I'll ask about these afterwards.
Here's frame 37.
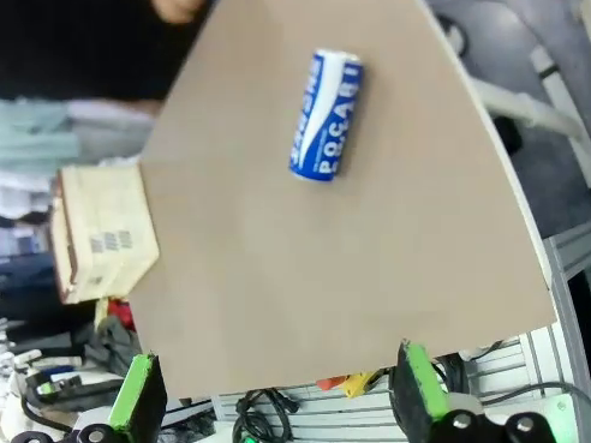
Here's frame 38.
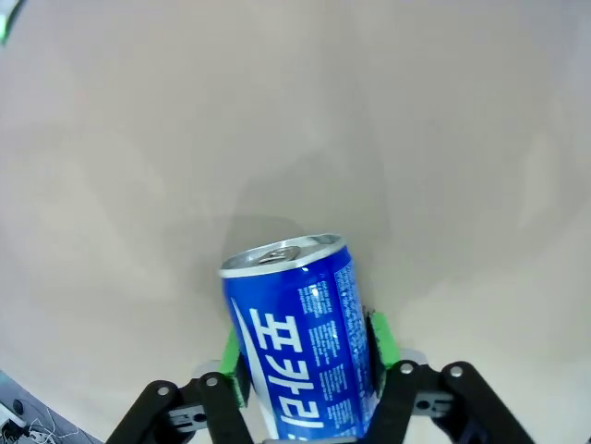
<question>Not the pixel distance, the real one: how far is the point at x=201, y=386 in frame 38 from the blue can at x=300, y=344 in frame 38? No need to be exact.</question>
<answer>35 millimetres.</answer>
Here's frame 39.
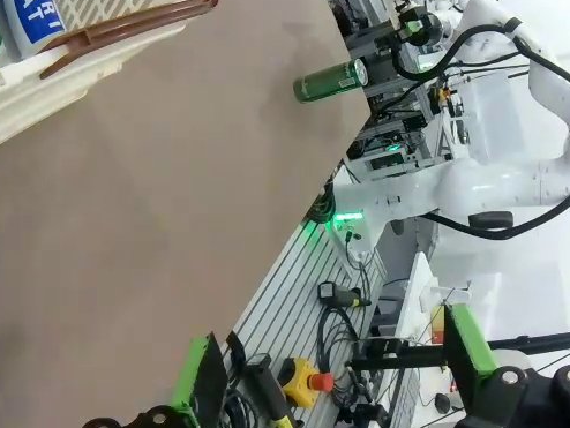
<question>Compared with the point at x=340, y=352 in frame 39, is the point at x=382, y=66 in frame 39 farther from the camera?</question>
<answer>Yes.</answer>
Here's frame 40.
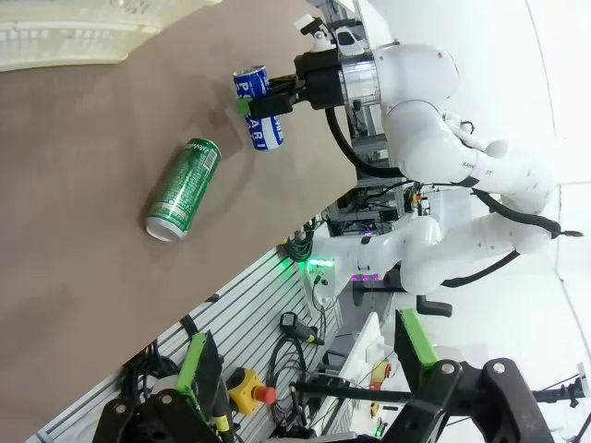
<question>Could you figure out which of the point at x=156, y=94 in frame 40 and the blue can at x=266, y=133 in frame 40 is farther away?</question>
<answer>The blue can at x=266, y=133 in frame 40.</answer>
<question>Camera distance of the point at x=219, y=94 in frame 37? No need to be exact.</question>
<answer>688 millimetres.</answer>
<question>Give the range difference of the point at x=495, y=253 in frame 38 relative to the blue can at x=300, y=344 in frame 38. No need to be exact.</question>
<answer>59 millimetres.</answer>
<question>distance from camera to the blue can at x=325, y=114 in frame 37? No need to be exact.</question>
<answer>440 millimetres.</answer>
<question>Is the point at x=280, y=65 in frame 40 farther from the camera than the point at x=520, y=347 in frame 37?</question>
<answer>Yes.</answer>
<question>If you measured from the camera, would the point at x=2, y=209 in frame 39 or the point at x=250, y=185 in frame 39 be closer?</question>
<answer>The point at x=2, y=209 in frame 39.</answer>
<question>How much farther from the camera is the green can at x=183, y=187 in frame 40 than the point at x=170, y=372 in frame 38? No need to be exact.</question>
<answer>218 millimetres.</answer>
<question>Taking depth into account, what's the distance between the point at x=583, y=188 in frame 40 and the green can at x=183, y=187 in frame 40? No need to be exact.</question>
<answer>4520 millimetres.</answer>
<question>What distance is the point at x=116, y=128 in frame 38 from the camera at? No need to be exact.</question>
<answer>149 millimetres.</answer>
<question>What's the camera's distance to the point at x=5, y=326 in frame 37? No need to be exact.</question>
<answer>1648 millimetres.</answer>
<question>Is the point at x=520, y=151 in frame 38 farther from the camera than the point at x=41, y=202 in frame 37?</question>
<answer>No.</answer>
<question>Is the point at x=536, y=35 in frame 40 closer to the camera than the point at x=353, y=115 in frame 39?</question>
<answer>No.</answer>
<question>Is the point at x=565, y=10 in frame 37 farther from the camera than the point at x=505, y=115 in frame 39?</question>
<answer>No.</answer>
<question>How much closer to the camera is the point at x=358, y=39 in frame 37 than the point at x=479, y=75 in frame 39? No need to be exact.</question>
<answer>2177 millimetres.</answer>
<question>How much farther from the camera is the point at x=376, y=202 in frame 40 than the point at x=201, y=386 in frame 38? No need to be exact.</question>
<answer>2782 millimetres.</answer>
